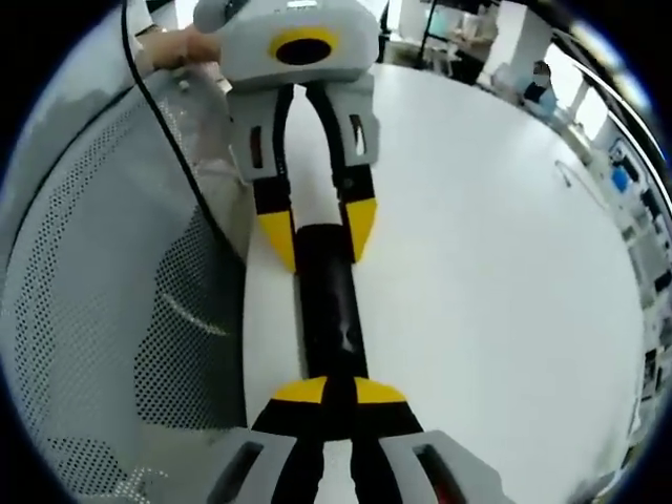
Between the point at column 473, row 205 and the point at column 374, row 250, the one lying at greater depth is the point at column 473, row 205.
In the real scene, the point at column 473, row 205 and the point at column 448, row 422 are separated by 21.4 centimetres, point to point.
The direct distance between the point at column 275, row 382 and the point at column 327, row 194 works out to 16.3 centimetres.
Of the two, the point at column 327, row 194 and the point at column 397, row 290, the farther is the point at column 327, row 194.
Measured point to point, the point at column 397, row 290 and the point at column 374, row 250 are 3.7 centimetres apart.
